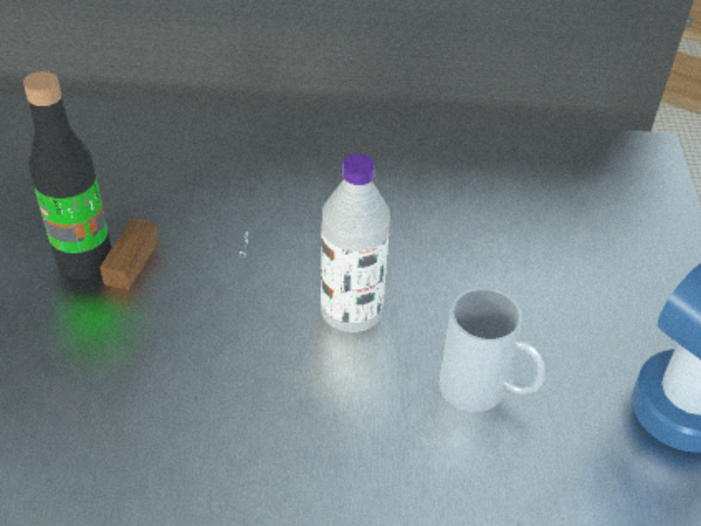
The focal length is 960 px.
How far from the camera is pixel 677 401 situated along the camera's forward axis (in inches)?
35.85

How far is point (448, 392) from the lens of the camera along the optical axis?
3.104 ft

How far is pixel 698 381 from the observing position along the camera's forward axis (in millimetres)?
878

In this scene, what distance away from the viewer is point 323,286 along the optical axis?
99.8 centimetres

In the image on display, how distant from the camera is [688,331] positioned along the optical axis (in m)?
0.846

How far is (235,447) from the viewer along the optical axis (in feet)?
2.987

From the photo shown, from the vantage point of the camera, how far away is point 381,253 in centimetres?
95.1

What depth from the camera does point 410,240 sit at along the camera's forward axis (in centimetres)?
112.0

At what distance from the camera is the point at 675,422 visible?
90.1cm
